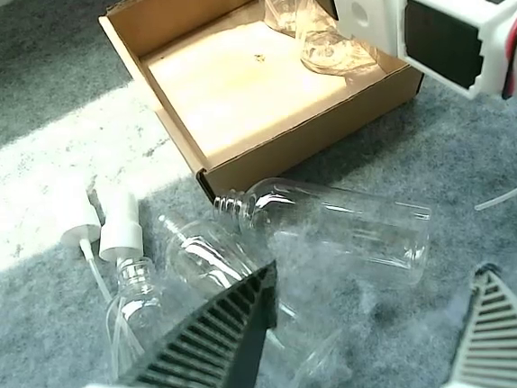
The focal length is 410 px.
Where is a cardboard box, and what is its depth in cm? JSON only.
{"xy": [245, 112], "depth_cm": 27.2}
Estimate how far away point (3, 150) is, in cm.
28.1
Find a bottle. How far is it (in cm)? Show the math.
Location: (375, 234)
Edge pixels: (214, 205), (427, 251)
Apparent span = √((427 − 214)² + (251 − 205)²) = 218 px
Real span ≈ 12.2 cm
Depth = focal length × real span / apparent span = 410 × 12.2 / 218 = 22.9 cm
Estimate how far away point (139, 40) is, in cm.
29.1
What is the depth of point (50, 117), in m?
0.289
